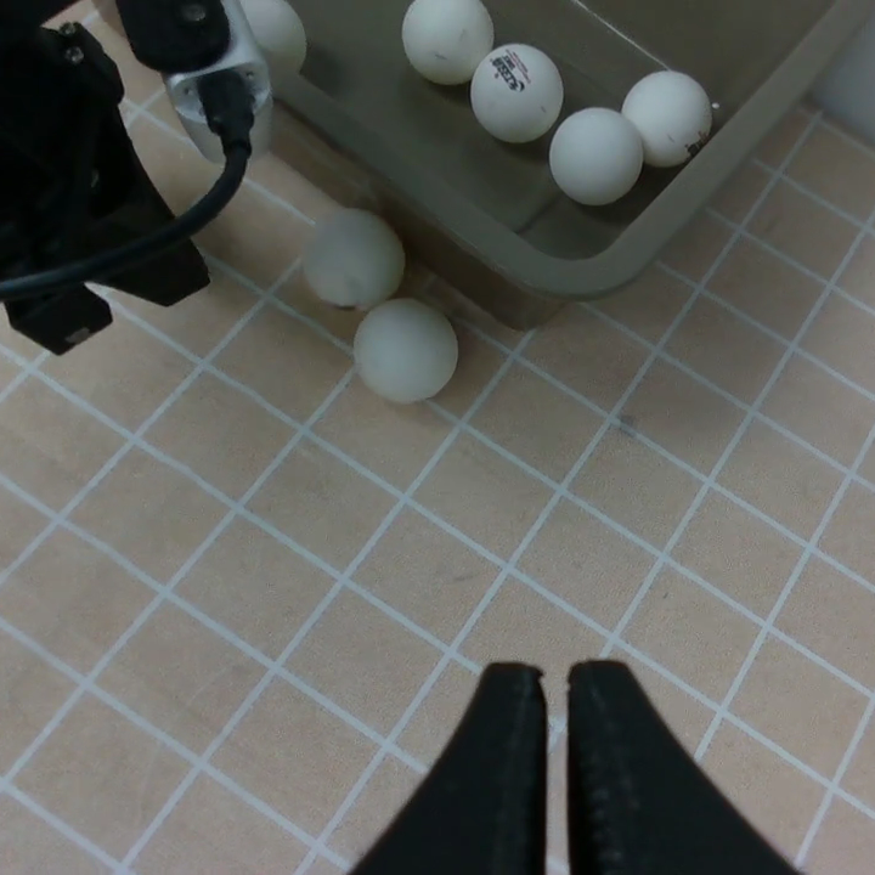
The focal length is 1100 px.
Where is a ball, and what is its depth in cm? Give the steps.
Position in the image: (670, 101)
Opposite edges: (640, 131), (708, 99)
Span in the image = √((708 - 640)² + (131 - 99)²) = 75 px
Real span ≈ 3.3 cm
Depth = focal length · real span / span in the image = 1100 · 3.3 / 75 = 48.4 cm
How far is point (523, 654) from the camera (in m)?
0.406
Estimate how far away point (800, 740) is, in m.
0.410
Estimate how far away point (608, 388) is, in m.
0.457
